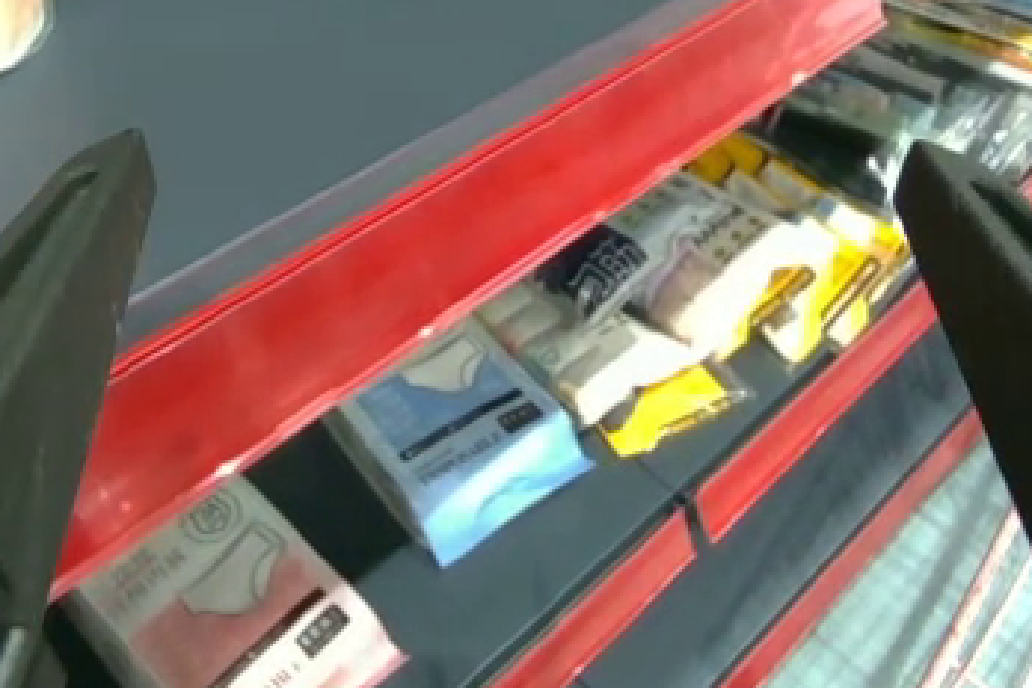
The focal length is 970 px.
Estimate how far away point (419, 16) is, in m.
0.296
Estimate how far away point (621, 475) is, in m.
0.643
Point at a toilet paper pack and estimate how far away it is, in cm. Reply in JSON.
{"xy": [226, 624], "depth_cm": 52.4}
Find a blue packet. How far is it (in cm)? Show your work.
Pixel: (455, 437)
Opposite edges: (380, 495), (539, 385)
Size in pixels = sqrt((539 - 380)^2 + (495 - 385)^2) = 193 px
Actual size ≈ 12.5 cm
Distance = focal length * actual size / size in pixels = 970 * 12.5 / 193 = 62.8 cm
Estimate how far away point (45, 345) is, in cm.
9.3
